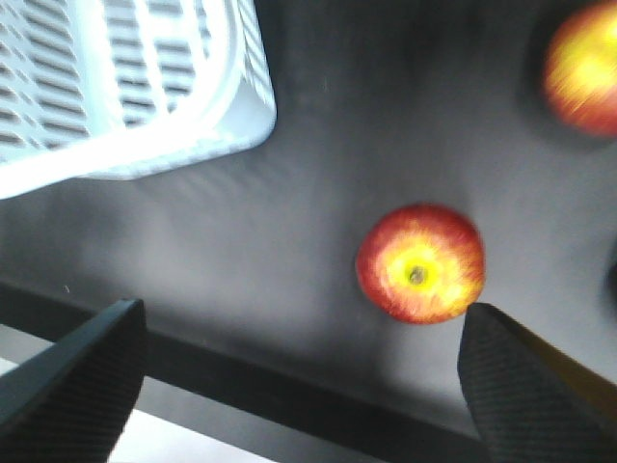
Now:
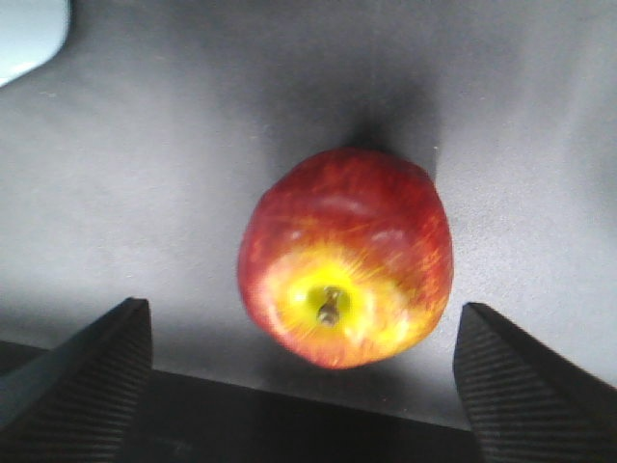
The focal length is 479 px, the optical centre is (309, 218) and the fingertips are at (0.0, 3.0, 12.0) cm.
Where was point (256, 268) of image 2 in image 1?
[377, 247]
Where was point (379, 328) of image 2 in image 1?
[444, 287]
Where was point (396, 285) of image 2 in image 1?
[457, 263]
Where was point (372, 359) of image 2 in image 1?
[436, 312]
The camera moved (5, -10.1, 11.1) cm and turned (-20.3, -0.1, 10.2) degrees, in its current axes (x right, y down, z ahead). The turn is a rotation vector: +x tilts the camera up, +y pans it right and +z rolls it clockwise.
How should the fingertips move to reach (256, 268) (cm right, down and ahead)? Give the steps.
Match in image 1: (377, 247)
Lens distortion: small
Corrected for the turn = (377, 247) rotated by (20.3, 0.1, -10.2) degrees = (370, 60)
Shift in y = 60 − 268 = -208 px
Pixels from centre = 60 − 218 = -158 px
Depth = (focal length × move down − pixels from centre × move ahead) / shift = (479 × (-10.1) − (-158) × 11.1) / (-208) = (-4837.9 − (-1753.8)) / (-208) = -3084.1 / (-208) = 14.8 cm
Right of the camera = (x − centre x) × depth / focal length = (256 − 309) × 14.8 / 479 = -1.6 cm
Down from the camera = (y − centre y) × depth / focal length = (268 − 218) × 14.8 / 479 = 1.5 cm
Offset = (right, down, depth) − fingertips = (-1.6, 1.5, 14.8) − (0.0, 3.0, 12.0) = (-1.6, -1.5, 2.8) cm
Between the fingers? no
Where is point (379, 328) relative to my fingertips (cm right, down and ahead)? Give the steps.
Match in image 1: (444, 287)
Lens distortion: small
Corrected for the turn = (444, 287) rotated by (20.3, 0.1, -10.2) degrees = (443, 90)
Shift in y = 90 − 328 = -238 px
Pixels from centre = 90 − 218 = -128 px
Depth = (focal length × move down − pixels from centre × move ahead) / shift = (479 × (-10.1) − (-128) × 11.1) / (-238) = (-4837.9 − (-1420.8)) / (-238) = -3417.1 / (-238) = 14.4 cm
Right of the camera = (x − centre x) × depth / focal length = (379 − 309) × 14.4 / 479 = 2.1 cm
Down from the camera = (y − centre y) × depth / focal length = (328 − 218) × 14.4 / 479 = 3.3 cm
Offset = (right, down, depth) − fingertips = (2.1, 3.3, 14.4) − (0.0, 3.0, 12.0) = (2.1, 0.3, 2.4) cm
Between the fingers? no
